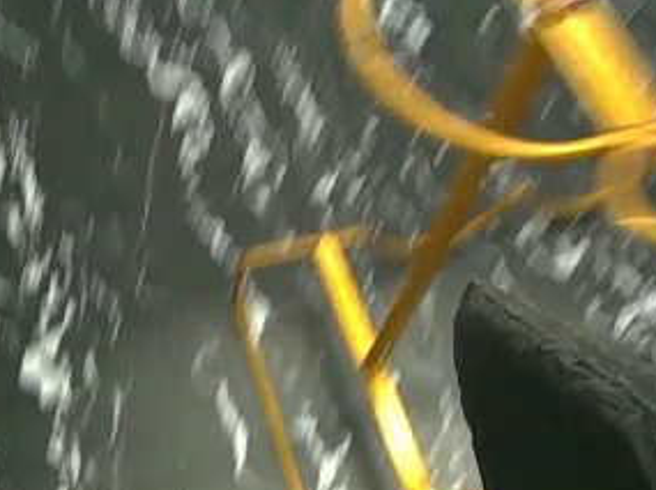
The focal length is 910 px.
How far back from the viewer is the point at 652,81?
0.64 m

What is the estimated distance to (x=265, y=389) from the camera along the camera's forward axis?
508mm

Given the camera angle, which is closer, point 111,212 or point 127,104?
point 111,212

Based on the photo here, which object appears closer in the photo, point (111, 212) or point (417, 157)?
point (111, 212)

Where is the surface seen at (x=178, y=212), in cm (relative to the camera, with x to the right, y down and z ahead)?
(-9.3, -2.0, 55.5)

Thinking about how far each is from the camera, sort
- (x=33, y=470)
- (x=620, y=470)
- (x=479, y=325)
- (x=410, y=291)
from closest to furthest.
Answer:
1. (x=620, y=470)
2. (x=479, y=325)
3. (x=410, y=291)
4. (x=33, y=470)

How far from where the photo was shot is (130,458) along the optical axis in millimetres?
483

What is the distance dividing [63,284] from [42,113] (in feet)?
0.42

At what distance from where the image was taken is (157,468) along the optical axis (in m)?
0.48

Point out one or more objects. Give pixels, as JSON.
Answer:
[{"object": "rack", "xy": [555, 58]}]

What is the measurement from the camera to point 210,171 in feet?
1.88

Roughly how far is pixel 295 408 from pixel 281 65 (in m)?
0.24

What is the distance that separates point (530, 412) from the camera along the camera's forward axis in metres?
0.12

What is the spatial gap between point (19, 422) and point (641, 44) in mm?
484

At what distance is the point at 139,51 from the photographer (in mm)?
611

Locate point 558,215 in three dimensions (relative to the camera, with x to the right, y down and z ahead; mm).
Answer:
(140, -20, 583)

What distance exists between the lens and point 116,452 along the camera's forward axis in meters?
0.48

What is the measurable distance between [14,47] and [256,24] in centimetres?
17.1
